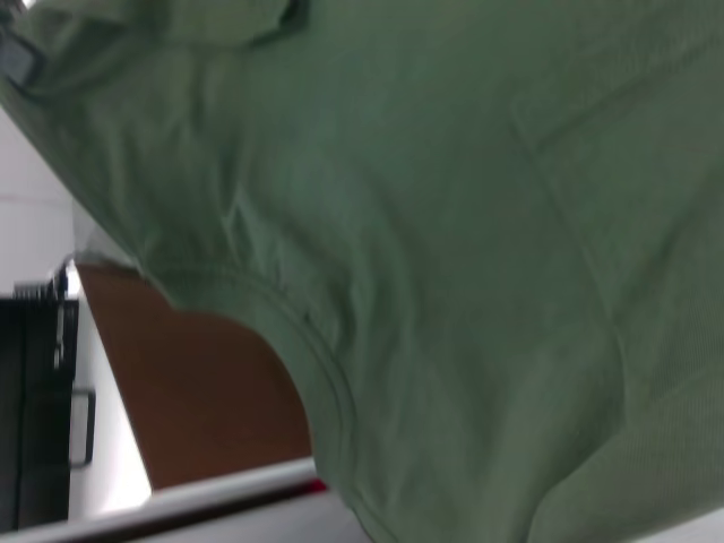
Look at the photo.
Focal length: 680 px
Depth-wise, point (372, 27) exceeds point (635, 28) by seventy-nine millimetres.
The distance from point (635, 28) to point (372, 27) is one hundred seventeen millimetres.
